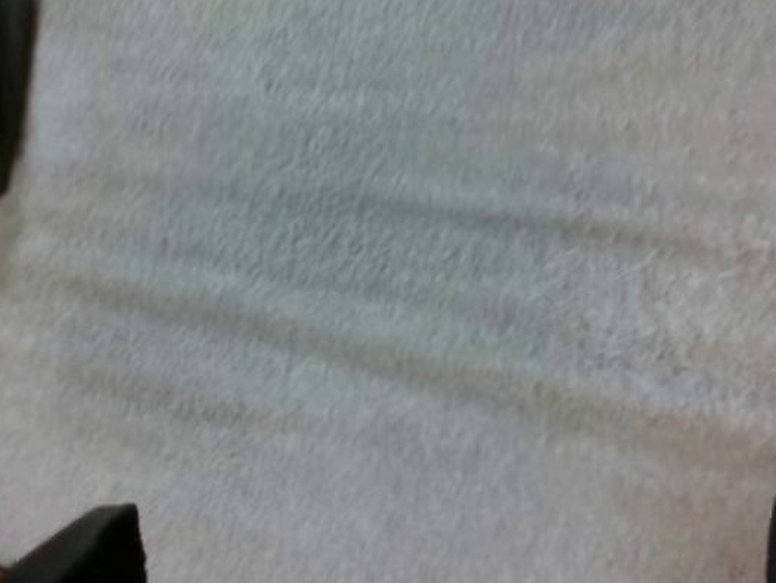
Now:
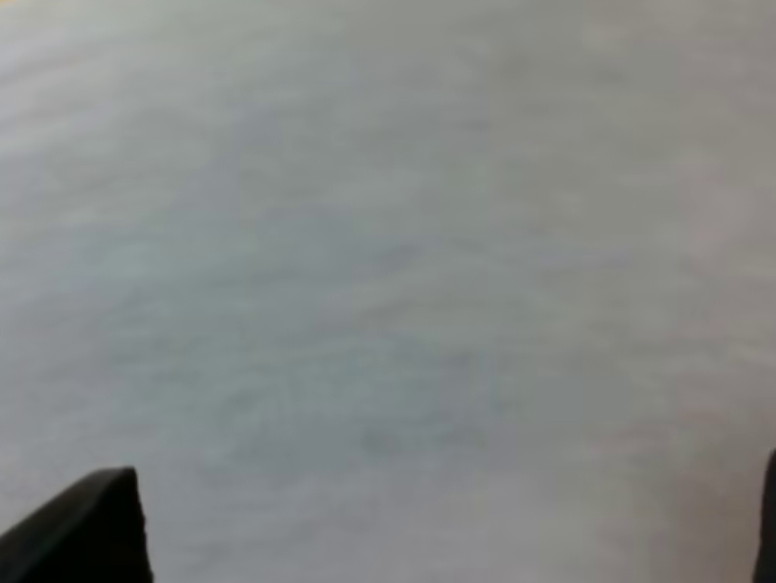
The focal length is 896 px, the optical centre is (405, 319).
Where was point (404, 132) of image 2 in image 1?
out of view
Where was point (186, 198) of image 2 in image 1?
out of view
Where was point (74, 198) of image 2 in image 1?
out of view
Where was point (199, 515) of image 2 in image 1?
[441, 11]
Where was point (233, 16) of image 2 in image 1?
out of view
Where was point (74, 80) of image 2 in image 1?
out of view
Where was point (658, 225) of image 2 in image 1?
out of view
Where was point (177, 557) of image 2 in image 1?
[414, 49]
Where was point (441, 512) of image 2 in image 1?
[711, 18]
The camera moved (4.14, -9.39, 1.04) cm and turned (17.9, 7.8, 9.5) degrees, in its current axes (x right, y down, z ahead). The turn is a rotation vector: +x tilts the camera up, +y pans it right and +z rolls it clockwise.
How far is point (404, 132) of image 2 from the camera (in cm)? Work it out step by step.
Same point in image 1: out of view, so can't triangulate
Depth: about 43.2 cm
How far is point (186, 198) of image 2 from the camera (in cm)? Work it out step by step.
Same point in image 1: out of view, so can't triangulate
Depth: about 46.5 cm
